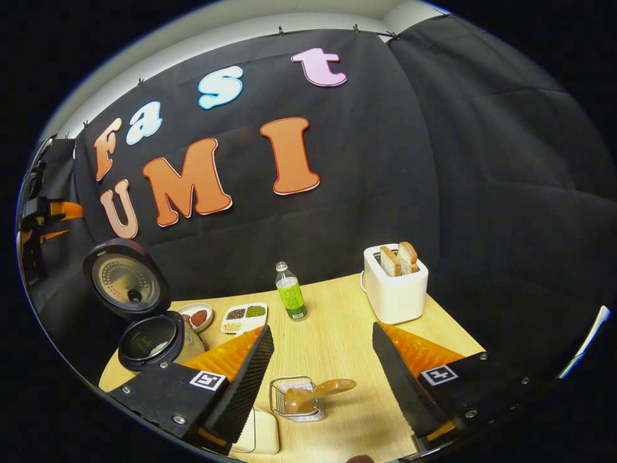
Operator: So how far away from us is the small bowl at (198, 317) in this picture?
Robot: 61.9 cm.
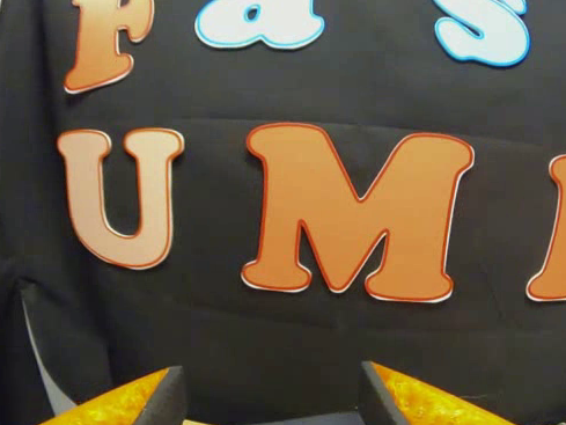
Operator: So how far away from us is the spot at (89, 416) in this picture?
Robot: 9.4 cm.
